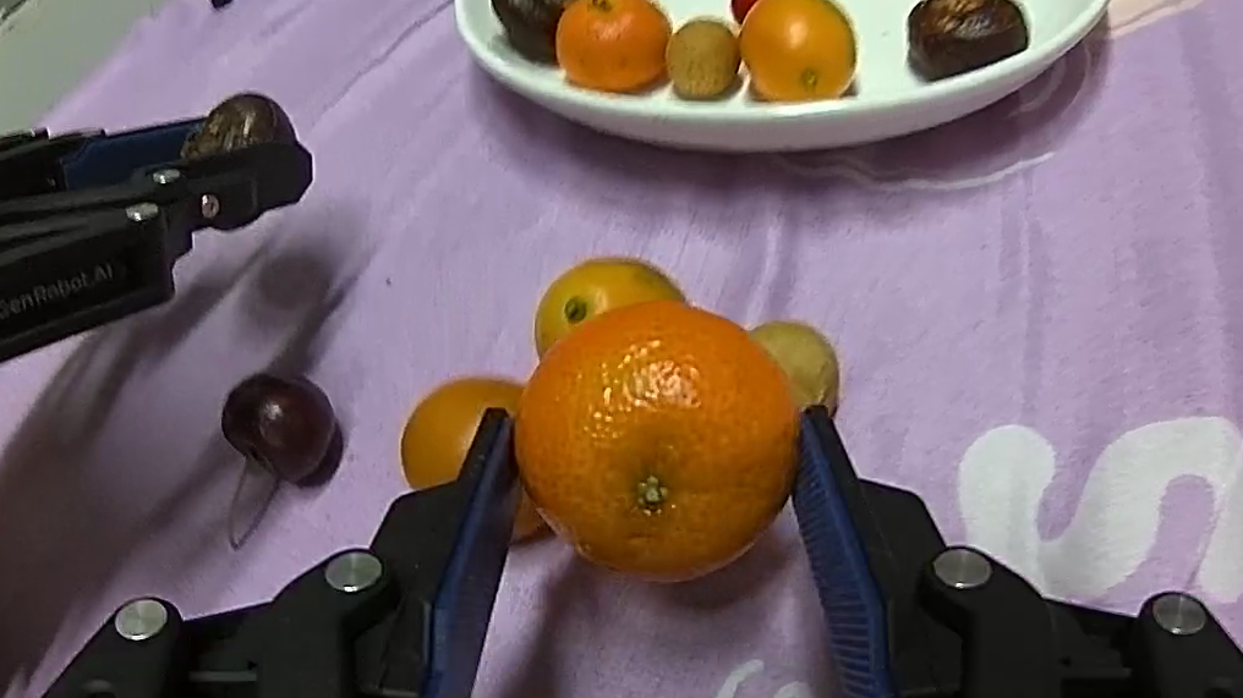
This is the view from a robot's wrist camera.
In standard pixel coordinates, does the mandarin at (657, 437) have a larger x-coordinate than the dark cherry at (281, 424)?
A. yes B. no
A
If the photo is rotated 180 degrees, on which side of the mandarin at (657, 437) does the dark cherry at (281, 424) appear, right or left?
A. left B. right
B
